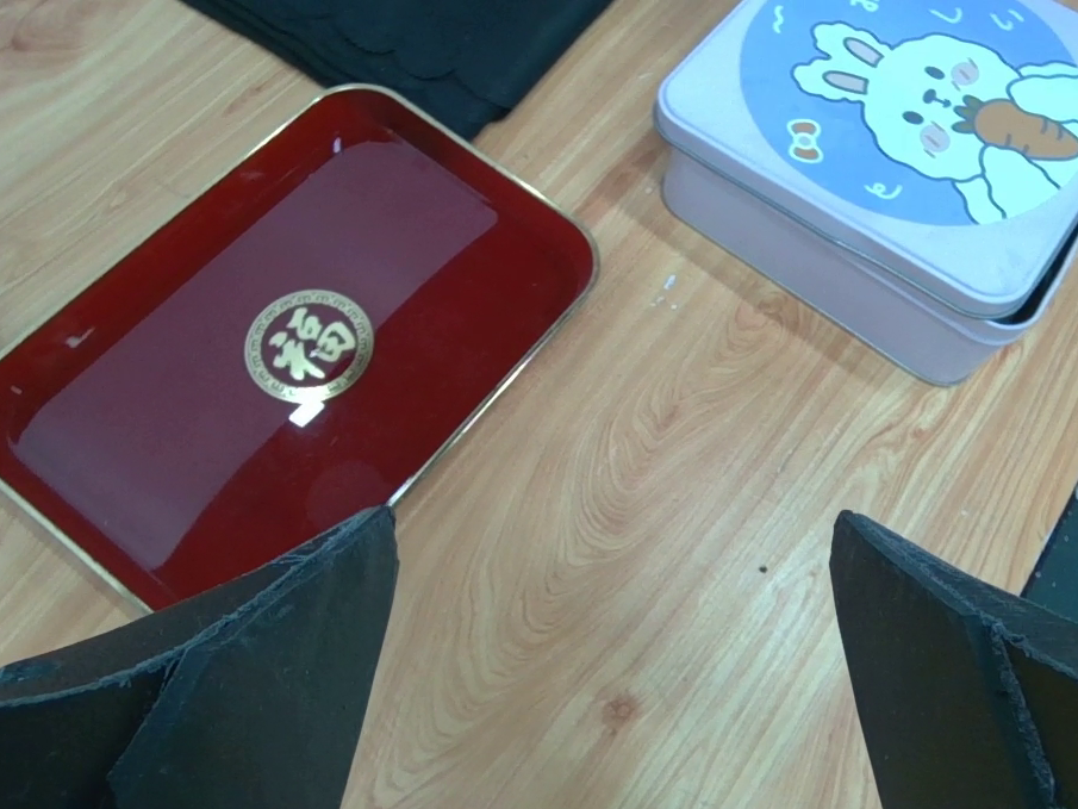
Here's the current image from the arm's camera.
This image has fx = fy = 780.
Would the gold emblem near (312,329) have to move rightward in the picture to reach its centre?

Yes

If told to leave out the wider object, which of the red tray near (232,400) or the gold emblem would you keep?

The gold emblem

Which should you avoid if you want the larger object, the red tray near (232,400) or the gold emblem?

The gold emblem

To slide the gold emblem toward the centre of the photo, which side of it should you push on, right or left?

Left

